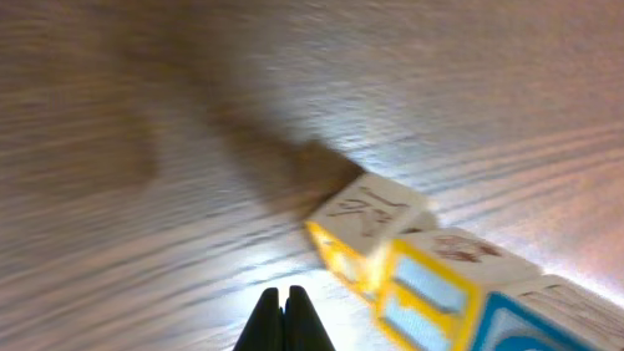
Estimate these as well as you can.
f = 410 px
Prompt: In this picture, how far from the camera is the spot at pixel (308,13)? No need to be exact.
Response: 12 cm.

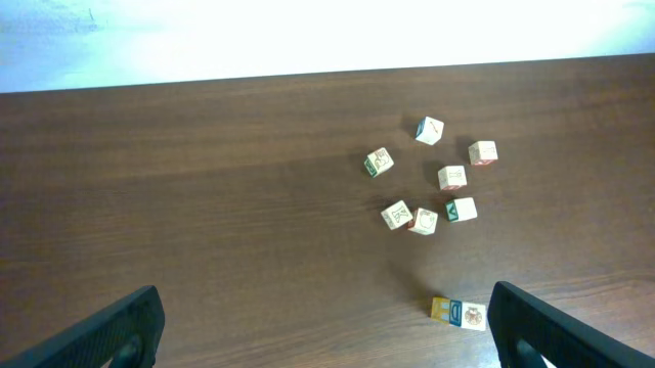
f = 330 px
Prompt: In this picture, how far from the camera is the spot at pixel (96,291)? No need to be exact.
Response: 42 cm.

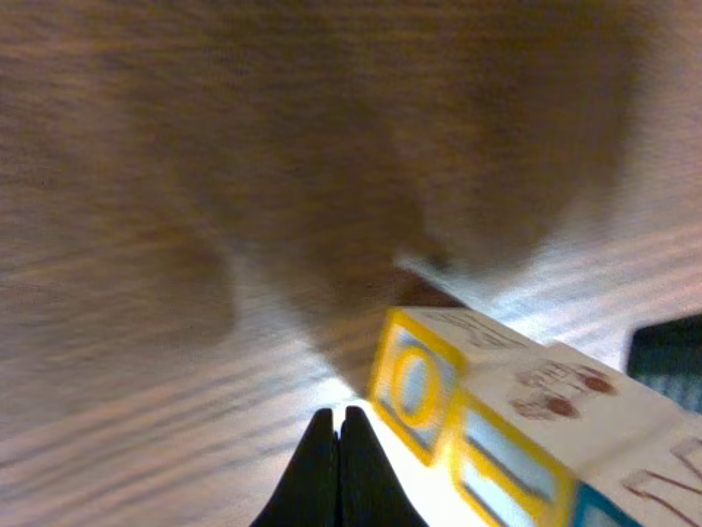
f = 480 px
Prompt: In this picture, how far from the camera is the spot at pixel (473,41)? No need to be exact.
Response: 11 cm.

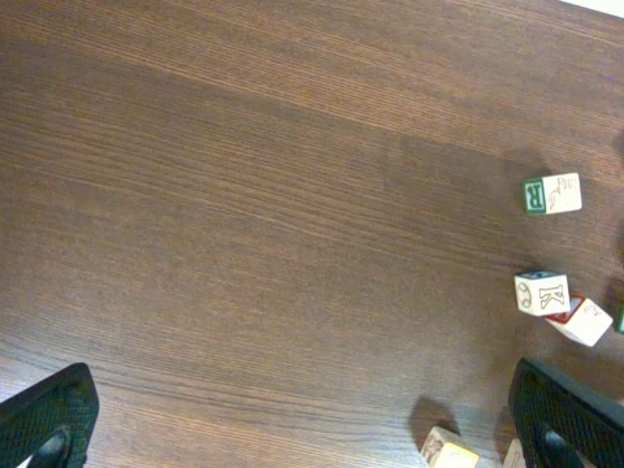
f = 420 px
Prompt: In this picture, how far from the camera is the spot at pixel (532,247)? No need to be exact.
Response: 38 cm.

